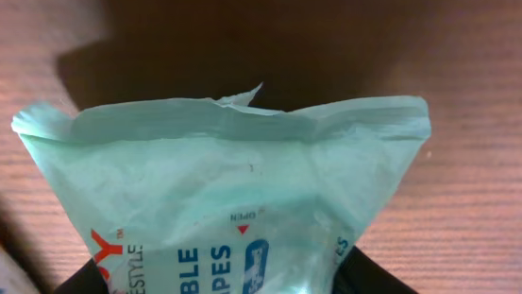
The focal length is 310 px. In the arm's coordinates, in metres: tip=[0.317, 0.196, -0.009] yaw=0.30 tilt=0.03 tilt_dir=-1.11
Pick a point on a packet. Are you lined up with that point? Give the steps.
Packet: pixel (229, 181)
Spot straight below the gripper: (216, 223)
Error right in the picture ≈ 0.003 m
Error up in the picture ≈ 0.035 m
Picture right, in the arm's axes = (cos(yaw), sin(yaw)) = (cos(0.30), sin(0.30)) = (0.955, 0.296)
Picture up, in the arm's axes = (-sin(yaw), cos(yaw)) = (-0.296, 0.955)
Move = error right × picture right + error up × picture up = 0.003 × (0.955, 0.296) + 0.035 × (-0.296, 0.955) = (-0.007, 0.034) m
New position = tip + move = (0.317, 0.196) + (-0.007, 0.034) = (0.310, 0.230) m
Length of the move = √((-0.007)² + 0.034²) = 0.035 m
Lined up (within 0.02 m)? 0.035 ≥ 0.02, so no
